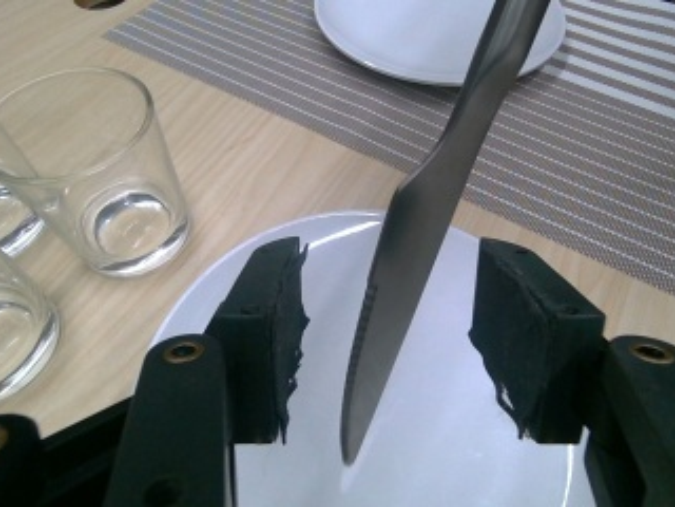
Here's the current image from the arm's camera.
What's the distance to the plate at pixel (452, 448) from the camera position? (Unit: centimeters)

That's 20.1cm.

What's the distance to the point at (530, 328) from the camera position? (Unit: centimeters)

That's 8.0cm.

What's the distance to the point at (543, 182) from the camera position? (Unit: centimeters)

That's 29.1cm.

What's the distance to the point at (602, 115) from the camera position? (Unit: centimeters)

That's 32.6cm.

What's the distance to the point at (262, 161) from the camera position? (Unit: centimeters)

That's 30.2cm.

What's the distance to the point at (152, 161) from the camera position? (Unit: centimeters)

That's 21.1cm.

